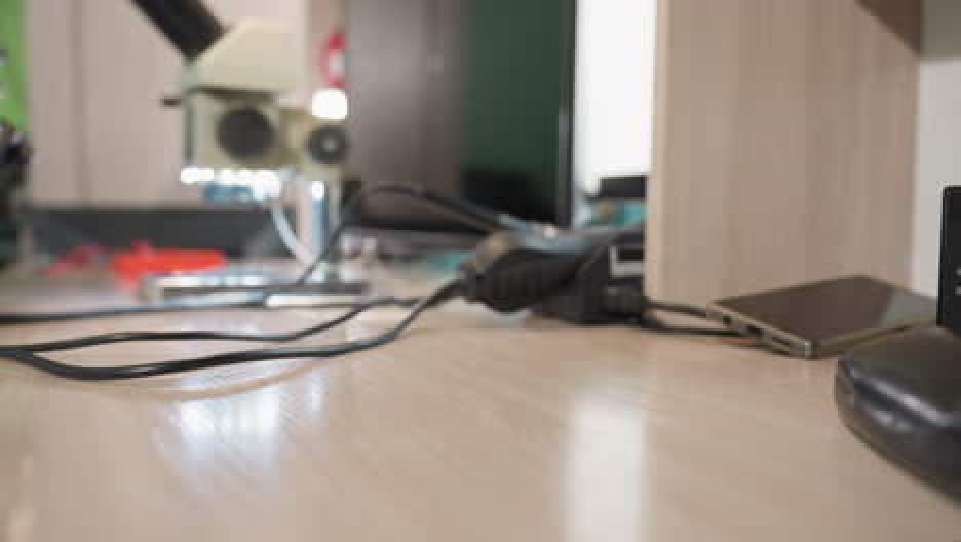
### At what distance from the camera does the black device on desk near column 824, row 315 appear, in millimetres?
607

